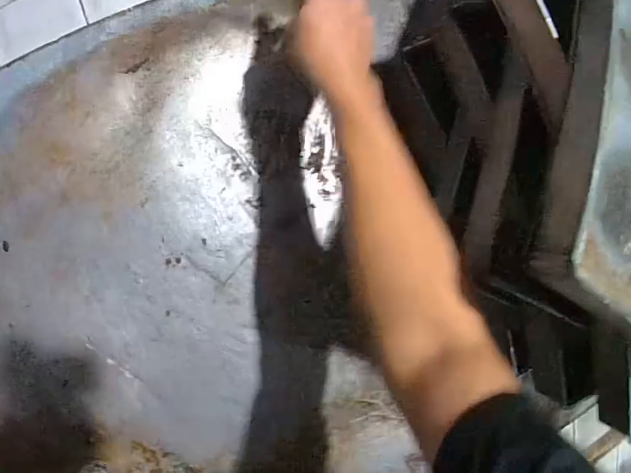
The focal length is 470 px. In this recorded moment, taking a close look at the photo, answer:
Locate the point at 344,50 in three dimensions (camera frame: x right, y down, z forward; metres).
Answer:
(0.030, -0.165, 0.396)

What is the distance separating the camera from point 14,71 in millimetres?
463

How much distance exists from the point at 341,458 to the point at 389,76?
0.508m

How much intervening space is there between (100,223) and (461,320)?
1.314 feet

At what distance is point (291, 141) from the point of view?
557mm

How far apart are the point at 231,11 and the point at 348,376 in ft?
1.584

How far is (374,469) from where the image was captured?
589 millimetres

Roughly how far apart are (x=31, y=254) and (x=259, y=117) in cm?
31.8

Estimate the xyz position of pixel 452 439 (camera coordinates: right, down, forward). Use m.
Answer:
(0.087, 0.118, 0.255)

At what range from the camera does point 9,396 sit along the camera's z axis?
18.58 inches

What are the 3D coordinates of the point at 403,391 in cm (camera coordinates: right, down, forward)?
(6.5, 10.8, 31.6)

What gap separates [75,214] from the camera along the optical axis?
19.31 inches

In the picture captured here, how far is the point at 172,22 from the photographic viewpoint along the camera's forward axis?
0.518 metres

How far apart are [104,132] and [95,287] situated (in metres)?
0.183

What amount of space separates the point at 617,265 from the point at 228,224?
40.7 centimetres

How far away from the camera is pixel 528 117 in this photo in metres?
0.351

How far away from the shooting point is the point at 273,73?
1.798ft

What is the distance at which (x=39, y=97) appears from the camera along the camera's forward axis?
0.473 m
